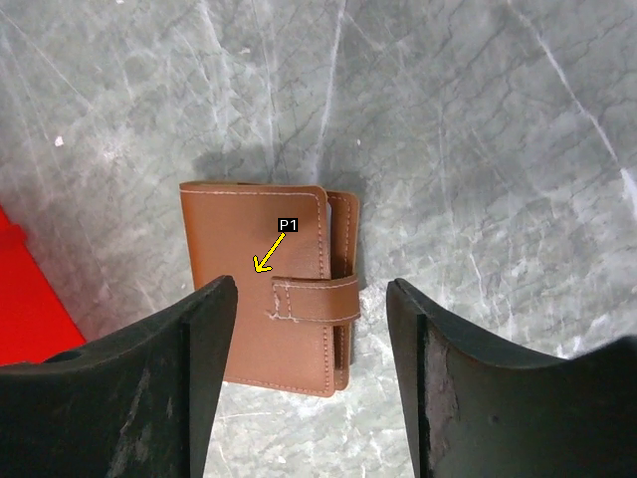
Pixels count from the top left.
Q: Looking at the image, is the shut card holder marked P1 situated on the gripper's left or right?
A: left
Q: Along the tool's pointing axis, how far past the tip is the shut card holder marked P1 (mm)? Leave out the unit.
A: 18
